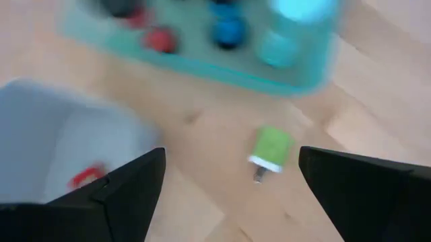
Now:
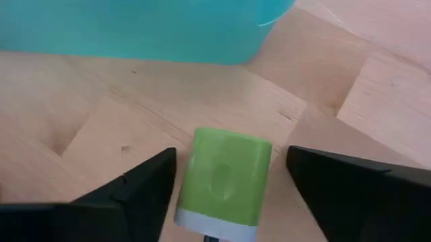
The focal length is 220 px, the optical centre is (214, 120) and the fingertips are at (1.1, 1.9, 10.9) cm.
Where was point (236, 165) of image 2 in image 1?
[277, 144]
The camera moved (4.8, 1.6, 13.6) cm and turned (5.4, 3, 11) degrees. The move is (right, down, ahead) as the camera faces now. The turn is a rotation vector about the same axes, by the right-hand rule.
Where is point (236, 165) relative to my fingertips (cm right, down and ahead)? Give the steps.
In image 1: (277, 144)
Lens distortion: small
Corrected for the turn = (277, 144) rotated by (-5.4, -3, -11) degrees = (271, 153)
Shift in x = 271 − 236 = 35 px
Pixels from centre = 271 − 214 = 57 px
Depth = (focal length × move right − pixels from centre × move ahead) ÷ shift = (220 × 4.8 − 57 × 13.6) ÷ 35 = (1056 − 775.2) ÷ 35 = 280.8 ÷ 35 = 8.0 cm
Right of the camera = (x − centre x) × depth ÷ focal length = (236 − 214) × 8.0 ÷ 220 = 0.8 cm
Down from the camera = (y − centre y) × depth ÷ focal length = (165 − 120) × 8.0 ÷ 220 = 1.6 cm
Offset = (right, down, depth) − fingertips = (0.8, 1.6, 8.0) − (1.1, 1.9, 10.9) = (-0.3, -0.3, -2.9) cm
Between the fingers? maybe
